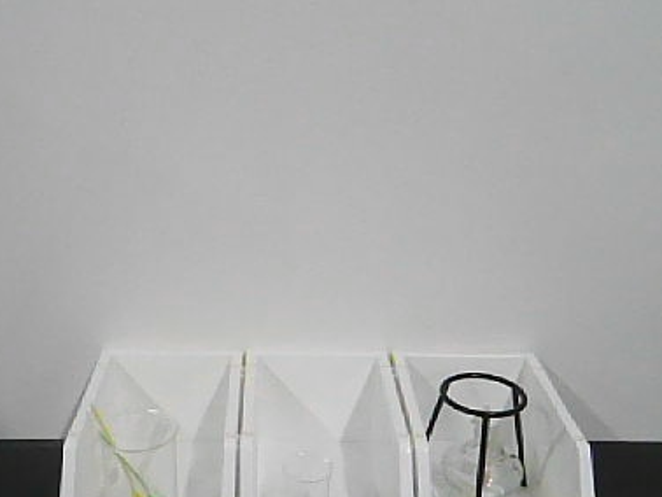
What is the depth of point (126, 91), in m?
0.83
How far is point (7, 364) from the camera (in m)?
0.94
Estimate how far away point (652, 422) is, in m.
0.98
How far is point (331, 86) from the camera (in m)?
0.82
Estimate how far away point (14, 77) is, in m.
0.83
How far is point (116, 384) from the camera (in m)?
0.94
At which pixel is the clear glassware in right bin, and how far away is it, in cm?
(477, 469), 85.6 cm
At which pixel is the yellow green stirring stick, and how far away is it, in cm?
(142, 496), 86.4 cm
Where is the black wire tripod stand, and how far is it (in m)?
(442, 399), 0.929 m
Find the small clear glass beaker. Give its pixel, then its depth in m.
(305, 471), 0.905 m
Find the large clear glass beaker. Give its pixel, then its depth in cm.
(137, 447), 95.0 cm
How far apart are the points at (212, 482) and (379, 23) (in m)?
0.48
